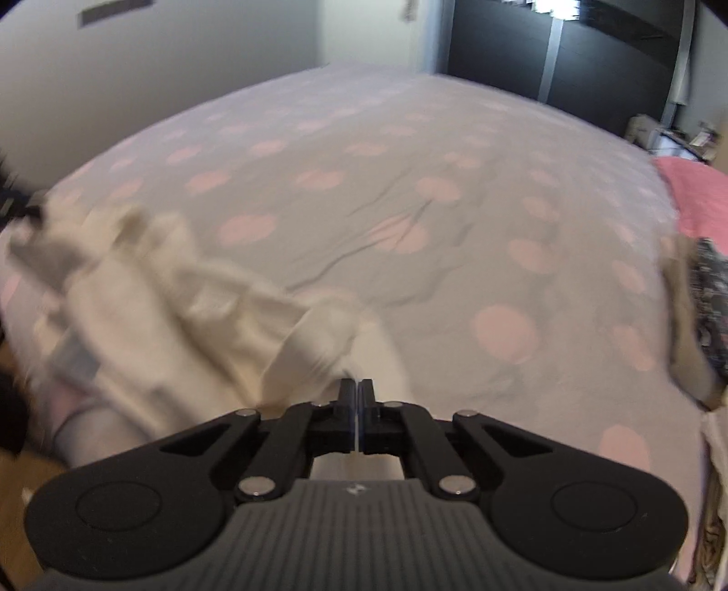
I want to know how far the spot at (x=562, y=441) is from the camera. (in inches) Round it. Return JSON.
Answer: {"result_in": 10}
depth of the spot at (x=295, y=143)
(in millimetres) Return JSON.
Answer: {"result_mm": 603}
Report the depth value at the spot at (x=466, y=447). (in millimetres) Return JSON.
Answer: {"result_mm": 76}
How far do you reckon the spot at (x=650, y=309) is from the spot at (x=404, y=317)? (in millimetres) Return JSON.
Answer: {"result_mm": 369}
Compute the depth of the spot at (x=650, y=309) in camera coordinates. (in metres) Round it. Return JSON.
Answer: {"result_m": 0.35}
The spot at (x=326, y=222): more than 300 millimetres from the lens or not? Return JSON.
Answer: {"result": true}
